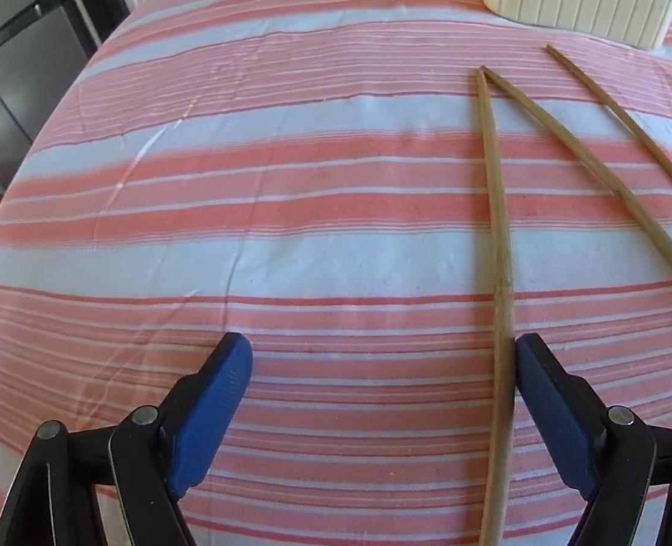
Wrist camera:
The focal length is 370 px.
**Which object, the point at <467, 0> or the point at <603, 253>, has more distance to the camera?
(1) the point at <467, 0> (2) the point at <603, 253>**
1

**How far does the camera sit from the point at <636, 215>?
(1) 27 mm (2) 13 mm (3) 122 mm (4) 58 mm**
3

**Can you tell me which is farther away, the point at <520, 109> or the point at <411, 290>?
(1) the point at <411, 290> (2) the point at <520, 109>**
2

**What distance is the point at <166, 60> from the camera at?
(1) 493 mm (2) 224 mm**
2

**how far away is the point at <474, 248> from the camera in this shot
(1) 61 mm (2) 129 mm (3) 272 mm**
2

